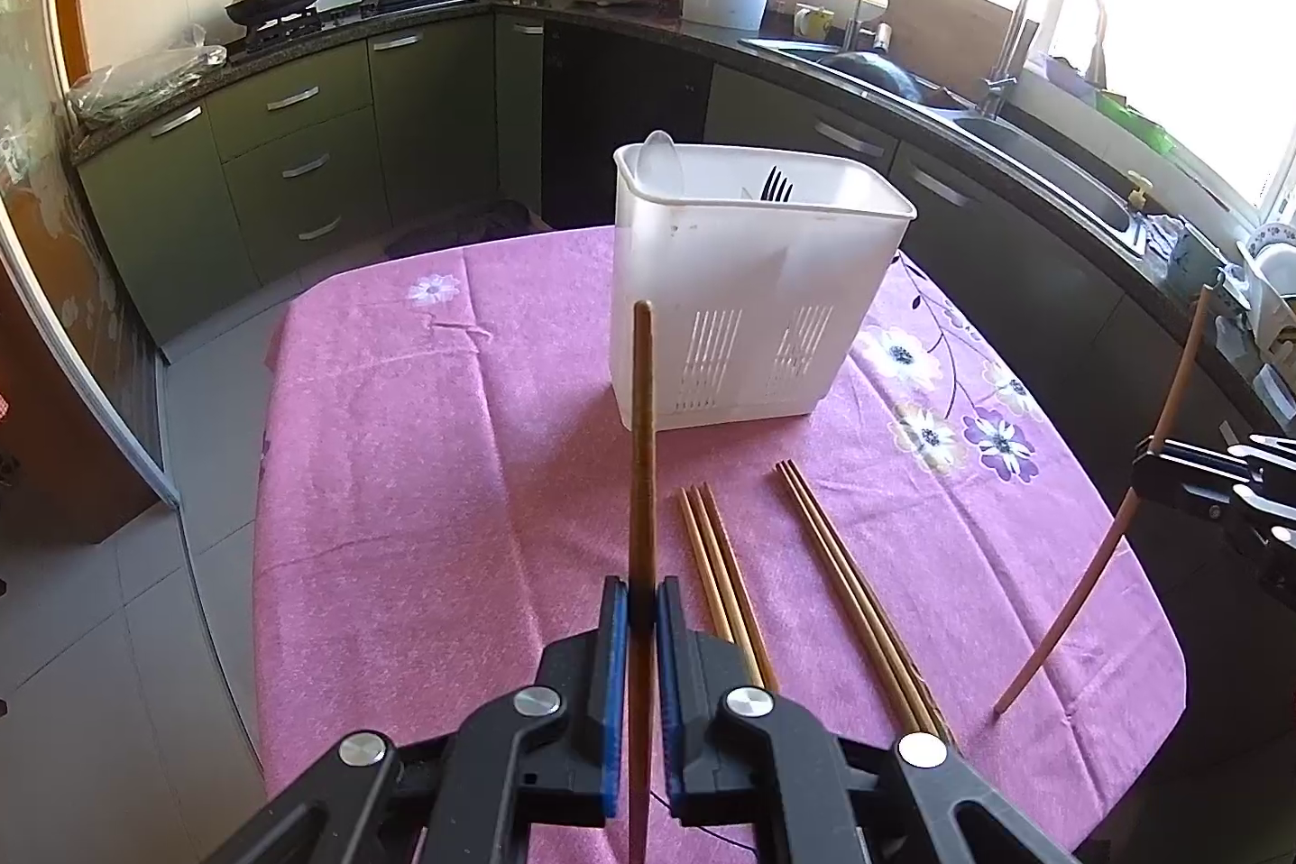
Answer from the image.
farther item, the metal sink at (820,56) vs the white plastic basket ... the metal sink
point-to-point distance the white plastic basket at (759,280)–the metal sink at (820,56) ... 105.8 cm
